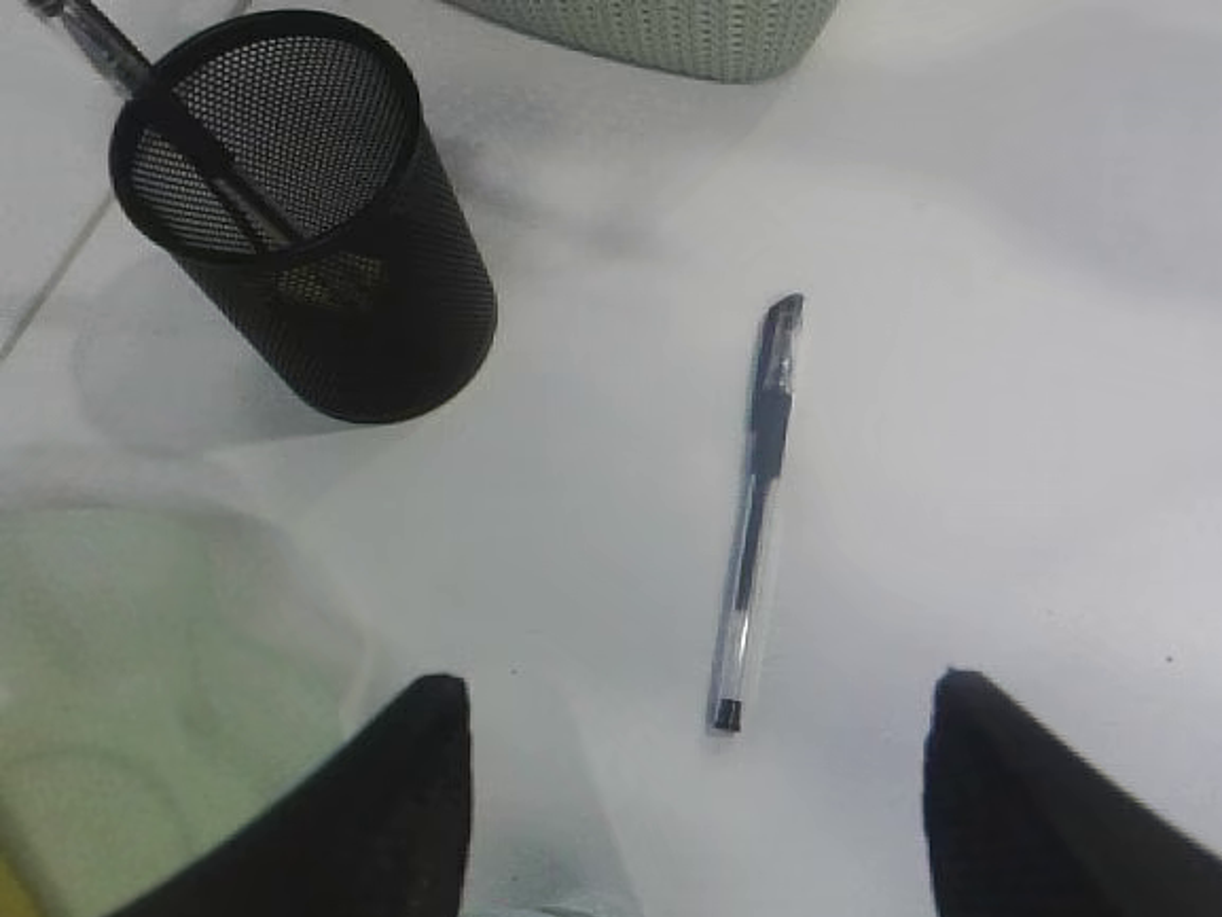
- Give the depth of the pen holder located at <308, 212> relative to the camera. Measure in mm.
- 350 mm
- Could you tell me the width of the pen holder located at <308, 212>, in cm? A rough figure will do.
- 8 cm
